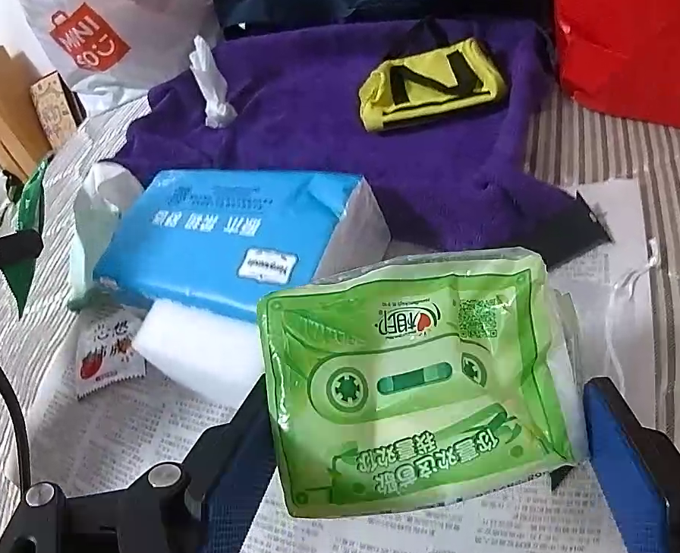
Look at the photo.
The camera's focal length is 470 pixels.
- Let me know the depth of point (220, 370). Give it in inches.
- 7.6 inches
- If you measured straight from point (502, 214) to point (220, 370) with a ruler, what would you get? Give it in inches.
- 6.0 inches
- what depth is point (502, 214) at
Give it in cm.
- 22.1 centimeters
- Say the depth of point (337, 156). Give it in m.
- 0.321 meters
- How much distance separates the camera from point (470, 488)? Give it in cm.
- 9.3 centimeters
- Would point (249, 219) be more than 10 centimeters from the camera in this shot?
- yep
